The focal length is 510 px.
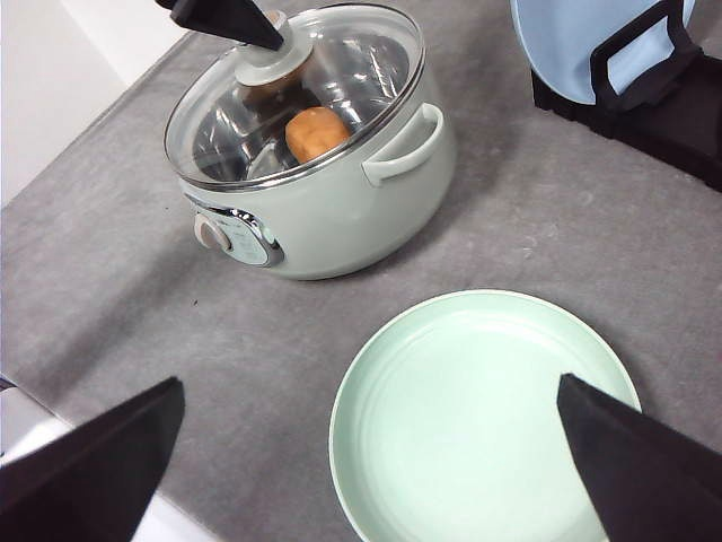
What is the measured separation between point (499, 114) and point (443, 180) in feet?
0.505

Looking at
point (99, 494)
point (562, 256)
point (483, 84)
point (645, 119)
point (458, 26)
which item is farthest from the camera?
point (458, 26)

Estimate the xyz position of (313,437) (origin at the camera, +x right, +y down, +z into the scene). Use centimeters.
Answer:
(-4.4, 12.8, 38.9)

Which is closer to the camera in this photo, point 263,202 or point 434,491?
point 434,491

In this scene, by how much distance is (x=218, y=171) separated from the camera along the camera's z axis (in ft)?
1.562

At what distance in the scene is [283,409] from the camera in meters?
0.413

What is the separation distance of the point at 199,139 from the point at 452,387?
0.323 meters

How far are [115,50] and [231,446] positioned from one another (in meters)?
1.423

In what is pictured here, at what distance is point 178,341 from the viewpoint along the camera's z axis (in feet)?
1.628

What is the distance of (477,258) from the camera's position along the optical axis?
438 mm

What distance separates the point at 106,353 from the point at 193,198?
0.210m

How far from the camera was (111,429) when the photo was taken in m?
0.085

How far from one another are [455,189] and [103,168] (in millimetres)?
550

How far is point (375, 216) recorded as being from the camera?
0.405 metres

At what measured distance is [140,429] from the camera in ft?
0.301

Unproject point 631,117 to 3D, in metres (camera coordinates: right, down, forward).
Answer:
(0.230, -0.134, 0.454)

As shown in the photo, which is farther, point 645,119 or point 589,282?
point 645,119

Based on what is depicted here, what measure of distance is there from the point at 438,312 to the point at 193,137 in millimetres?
281

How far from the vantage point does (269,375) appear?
0.437 metres

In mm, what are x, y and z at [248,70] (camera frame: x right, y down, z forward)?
(-98, -160, 411)

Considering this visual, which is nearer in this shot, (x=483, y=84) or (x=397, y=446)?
(x=397, y=446)

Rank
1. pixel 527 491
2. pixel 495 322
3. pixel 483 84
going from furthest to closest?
1. pixel 483 84
2. pixel 495 322
3. pixel 527 491

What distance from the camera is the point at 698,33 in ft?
1.680
